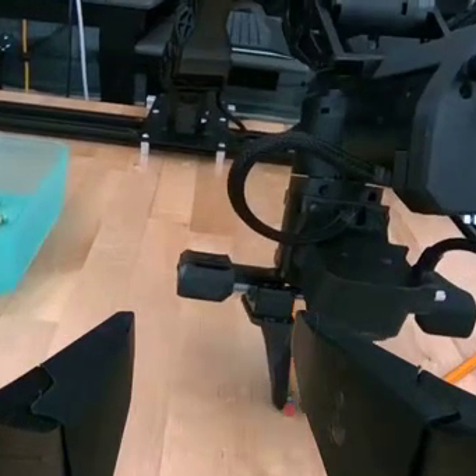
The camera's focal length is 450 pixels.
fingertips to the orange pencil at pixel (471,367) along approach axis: 8.2 in
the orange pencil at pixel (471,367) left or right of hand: right
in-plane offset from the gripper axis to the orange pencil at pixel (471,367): 8.8 in to the right, then 5.9 in down
